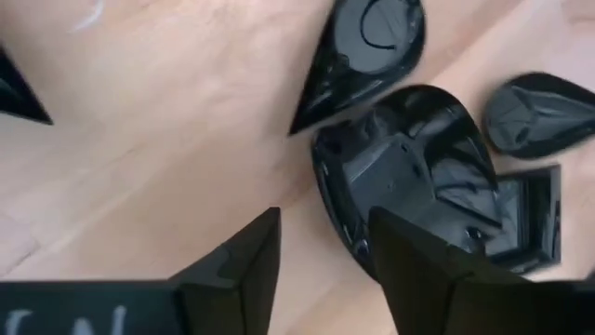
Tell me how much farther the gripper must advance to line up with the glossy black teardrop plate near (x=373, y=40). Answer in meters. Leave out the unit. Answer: 0.047
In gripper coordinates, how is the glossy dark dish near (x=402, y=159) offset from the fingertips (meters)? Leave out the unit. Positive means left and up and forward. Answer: -0.034, 0.015, 0.028
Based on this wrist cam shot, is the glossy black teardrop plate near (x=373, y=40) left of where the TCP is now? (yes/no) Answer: no
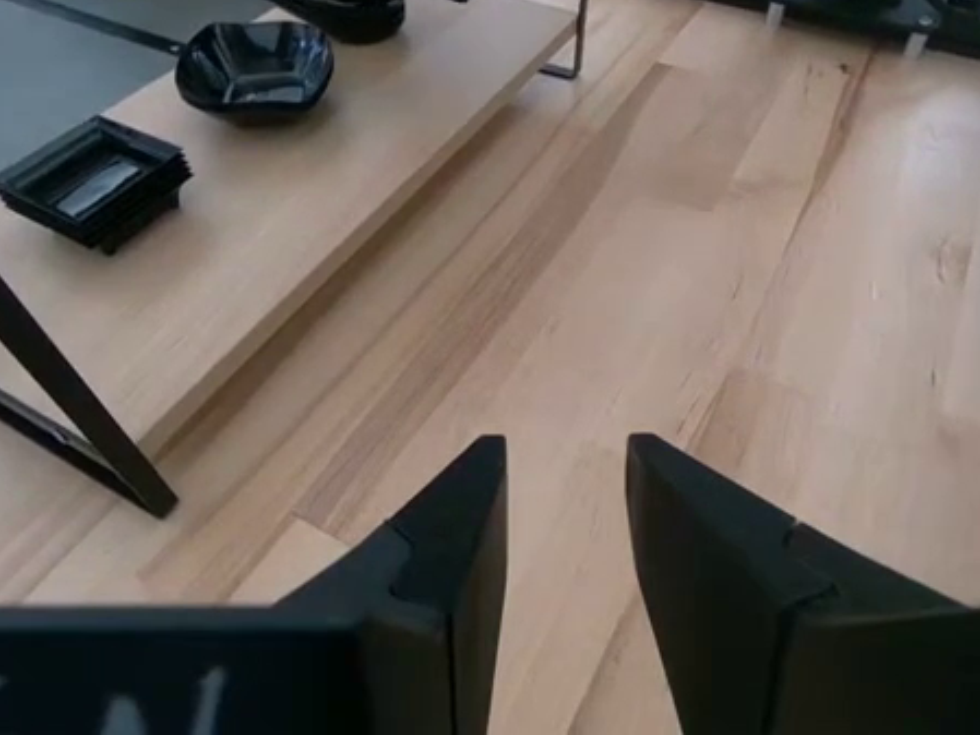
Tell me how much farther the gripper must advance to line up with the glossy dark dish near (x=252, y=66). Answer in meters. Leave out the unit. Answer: 0.326
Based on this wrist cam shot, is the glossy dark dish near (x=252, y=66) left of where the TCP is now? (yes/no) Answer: yes
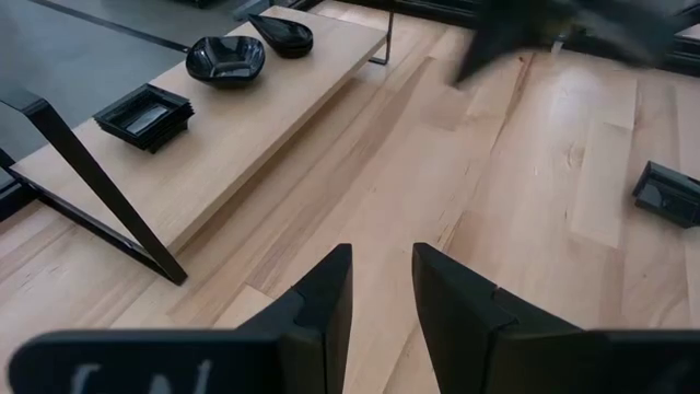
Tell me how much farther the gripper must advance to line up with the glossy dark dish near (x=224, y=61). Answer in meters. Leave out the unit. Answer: 0.320
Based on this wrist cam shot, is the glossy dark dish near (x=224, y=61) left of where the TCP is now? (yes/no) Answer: yes
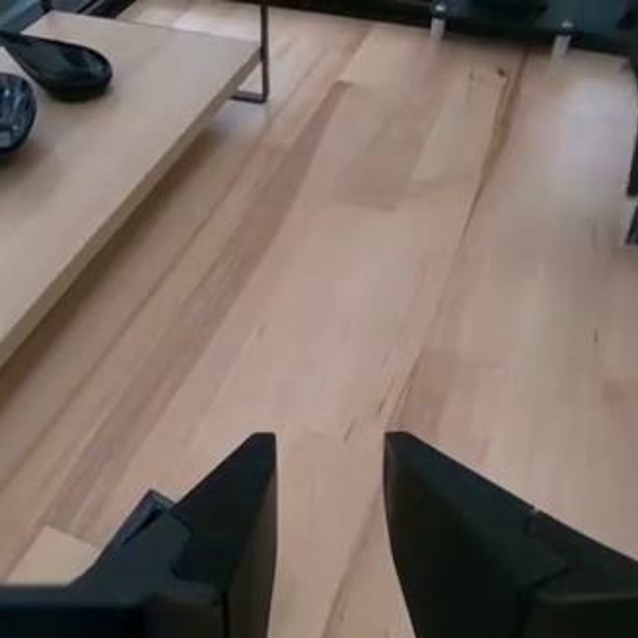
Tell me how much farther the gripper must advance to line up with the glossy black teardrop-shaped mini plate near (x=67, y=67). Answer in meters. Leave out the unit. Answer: 0.370
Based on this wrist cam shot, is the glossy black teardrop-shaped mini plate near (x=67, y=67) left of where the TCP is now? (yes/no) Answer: yes
